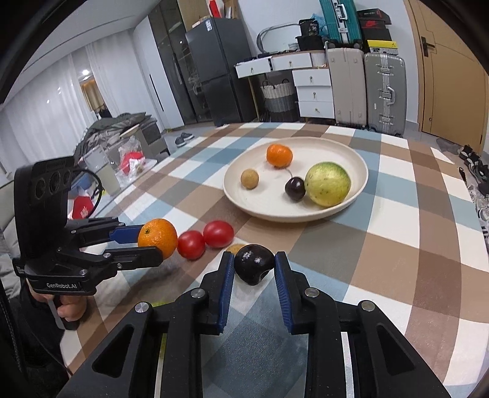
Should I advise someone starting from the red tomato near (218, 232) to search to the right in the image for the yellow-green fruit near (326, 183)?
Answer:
yes
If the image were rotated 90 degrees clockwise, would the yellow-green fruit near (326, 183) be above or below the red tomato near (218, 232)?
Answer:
below
